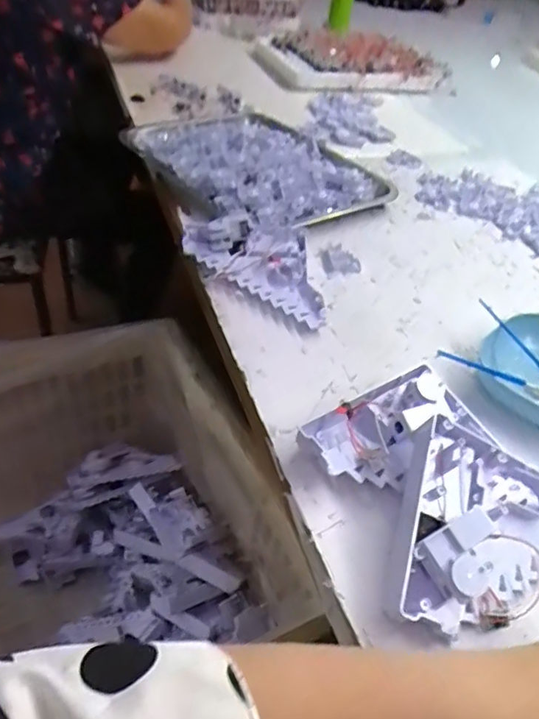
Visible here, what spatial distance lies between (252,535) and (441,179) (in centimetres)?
59.5

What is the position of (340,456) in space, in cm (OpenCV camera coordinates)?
(5.1, 7.0, 42.5)

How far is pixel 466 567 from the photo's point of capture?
34.2 cm

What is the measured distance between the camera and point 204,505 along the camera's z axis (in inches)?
40.16

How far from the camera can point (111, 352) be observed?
1062 millimetres

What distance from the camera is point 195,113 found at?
1039 mm

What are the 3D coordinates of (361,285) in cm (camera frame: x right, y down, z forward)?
(10.0, -8.1, 64.4)

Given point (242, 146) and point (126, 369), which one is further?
point (126, 369)

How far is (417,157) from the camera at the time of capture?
943 millimetres

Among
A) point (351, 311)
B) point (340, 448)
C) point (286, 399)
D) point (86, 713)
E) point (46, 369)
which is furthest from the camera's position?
point (46, 369)

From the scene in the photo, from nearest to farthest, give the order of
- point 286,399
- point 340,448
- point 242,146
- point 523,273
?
point 340,448
point 286,399
point 523,273
point 242,146

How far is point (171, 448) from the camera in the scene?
3.782 ft

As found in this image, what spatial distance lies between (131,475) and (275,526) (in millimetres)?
406

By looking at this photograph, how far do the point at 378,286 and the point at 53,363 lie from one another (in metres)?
0.63

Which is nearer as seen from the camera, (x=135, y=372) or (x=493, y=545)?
(x=493, y=545)

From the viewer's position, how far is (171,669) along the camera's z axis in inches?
9.71

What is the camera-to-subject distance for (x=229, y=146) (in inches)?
32.86

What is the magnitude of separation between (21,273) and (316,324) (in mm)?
841

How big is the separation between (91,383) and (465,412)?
745 mm

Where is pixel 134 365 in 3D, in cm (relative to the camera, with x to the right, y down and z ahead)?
(-24.7, 1.1, 109.0)

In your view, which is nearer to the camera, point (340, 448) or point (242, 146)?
point (340, 448)

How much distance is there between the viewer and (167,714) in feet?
0.76

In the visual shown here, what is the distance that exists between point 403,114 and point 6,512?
3.442 ft
